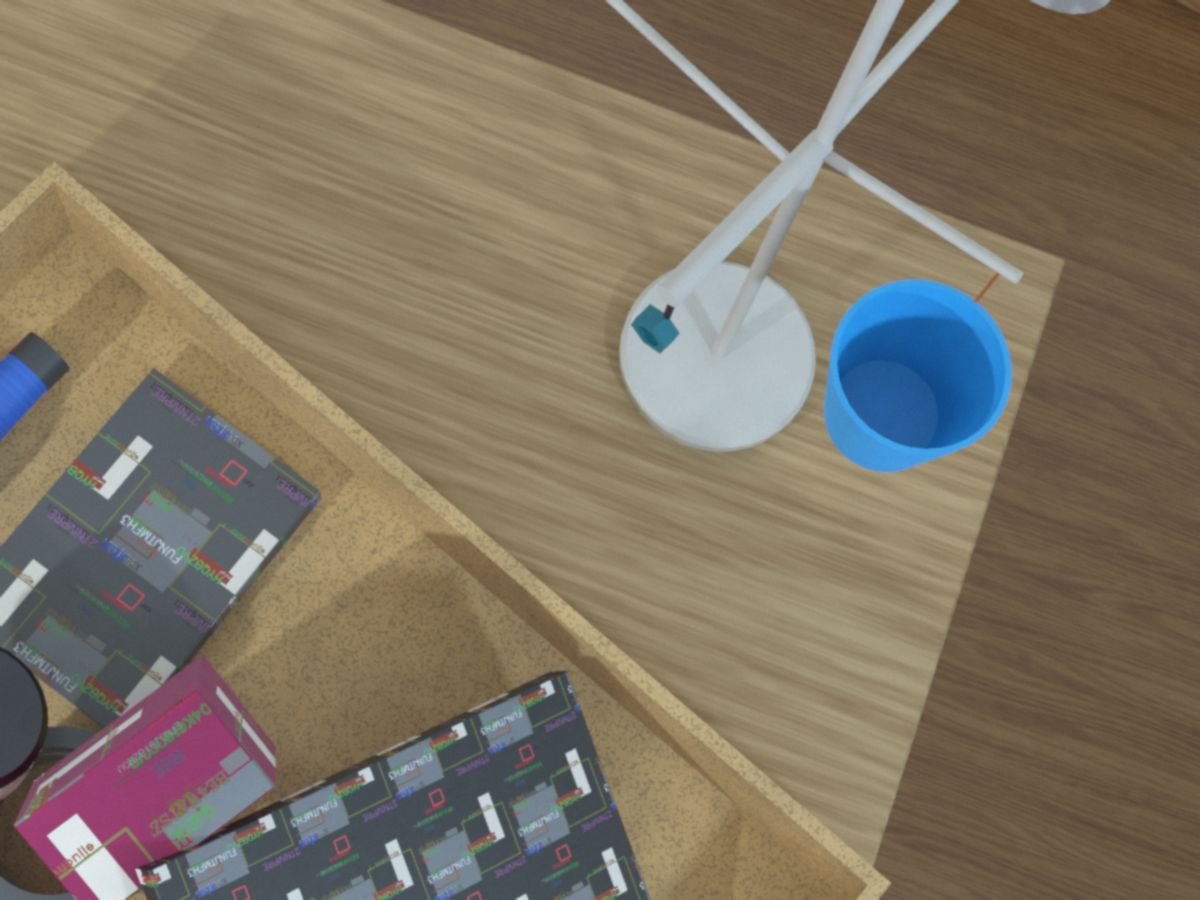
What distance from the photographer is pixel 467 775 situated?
1050 mm

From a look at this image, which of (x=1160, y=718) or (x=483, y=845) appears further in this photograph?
(x=1160, y=718)

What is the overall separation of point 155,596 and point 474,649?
179 mm

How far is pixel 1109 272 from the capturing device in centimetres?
222.7

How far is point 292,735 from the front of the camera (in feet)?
3.707

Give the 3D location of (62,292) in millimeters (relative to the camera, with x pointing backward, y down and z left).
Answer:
(-1186, -91, 312)

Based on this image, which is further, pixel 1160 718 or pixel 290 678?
pixel 1160 718

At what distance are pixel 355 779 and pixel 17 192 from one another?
1.404 ft

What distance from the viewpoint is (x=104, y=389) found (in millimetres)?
1173

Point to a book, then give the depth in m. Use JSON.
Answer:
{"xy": [143, 549], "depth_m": 1.133}

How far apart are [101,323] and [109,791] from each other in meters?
0.323

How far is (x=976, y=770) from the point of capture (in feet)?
6.763

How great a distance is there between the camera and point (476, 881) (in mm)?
1045

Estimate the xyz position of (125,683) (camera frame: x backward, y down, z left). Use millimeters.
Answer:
(-1112, 127, 258)

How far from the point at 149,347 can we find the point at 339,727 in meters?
0.248

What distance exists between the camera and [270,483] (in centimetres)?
115.0

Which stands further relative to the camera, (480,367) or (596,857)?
(480,367)

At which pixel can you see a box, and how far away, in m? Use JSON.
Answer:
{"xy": [148, 785], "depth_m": 0.971}

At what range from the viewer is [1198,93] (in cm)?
229.8
